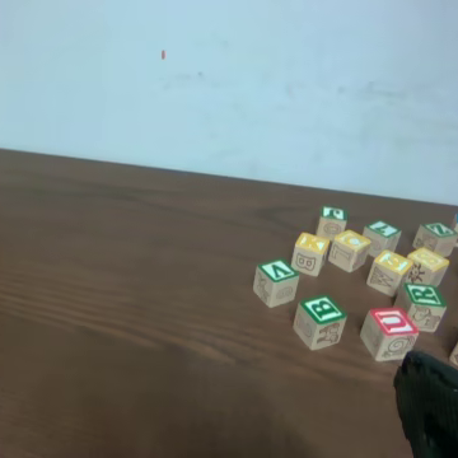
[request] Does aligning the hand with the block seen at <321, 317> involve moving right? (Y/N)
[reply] Y
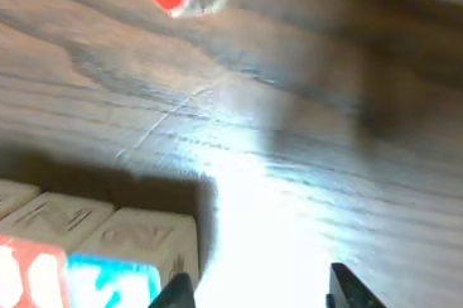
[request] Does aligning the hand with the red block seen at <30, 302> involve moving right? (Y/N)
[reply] N
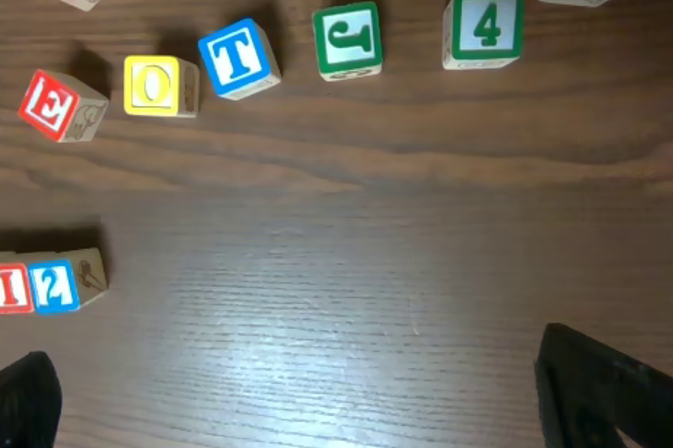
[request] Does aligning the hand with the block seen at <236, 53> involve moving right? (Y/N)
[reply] N
